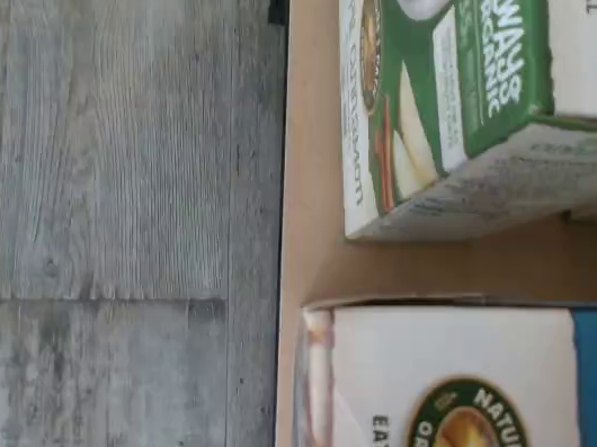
(1) Which one is more distant from the lens: pixel column 16, row 142 or the green-and-white carton at column 470, row 88?
Solution: pixel column 16, row 142
